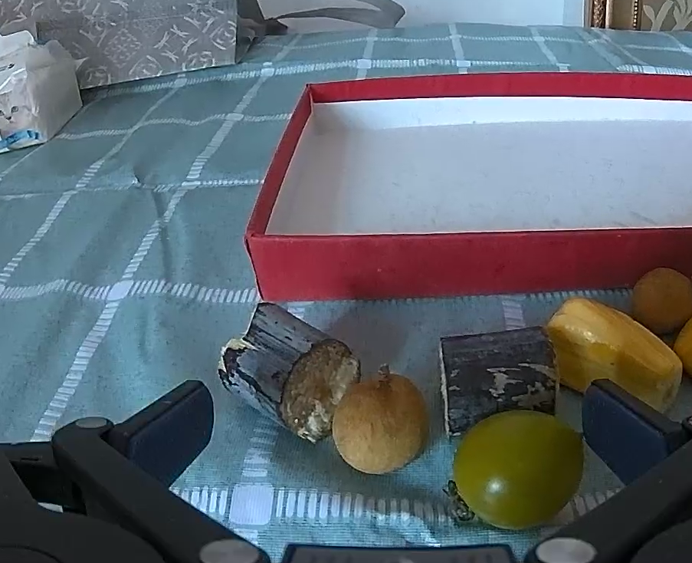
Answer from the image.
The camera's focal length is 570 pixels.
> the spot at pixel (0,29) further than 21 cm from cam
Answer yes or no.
Yes.
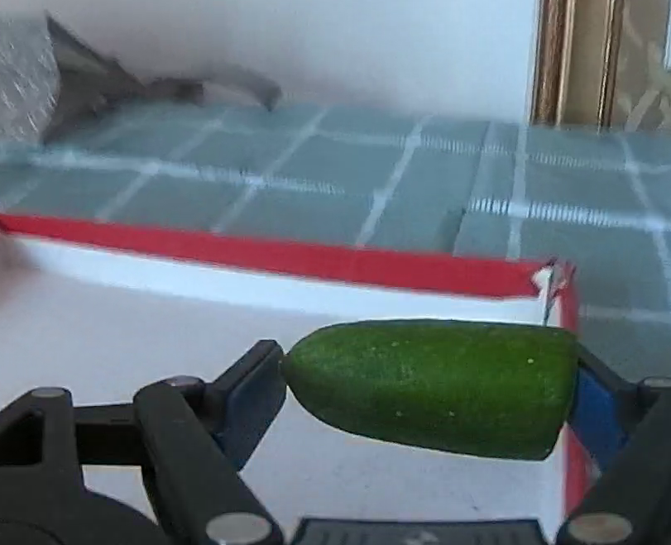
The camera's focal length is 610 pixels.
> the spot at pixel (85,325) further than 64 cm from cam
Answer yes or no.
No.
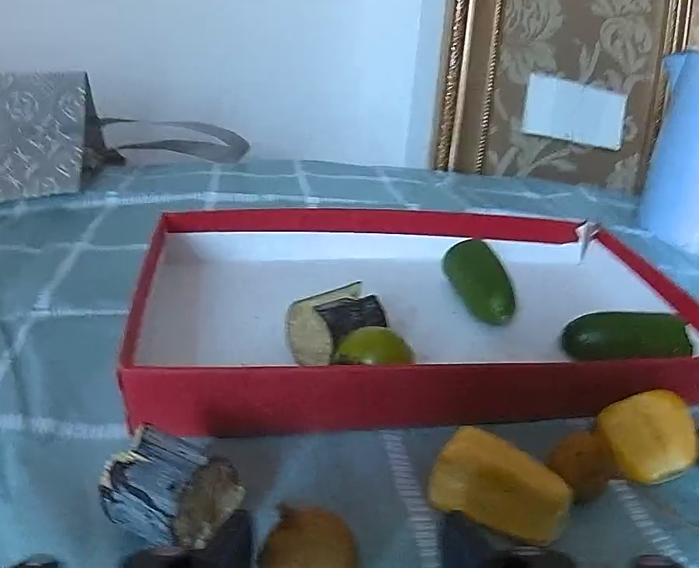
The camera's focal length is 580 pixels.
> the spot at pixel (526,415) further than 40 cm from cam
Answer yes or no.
No.
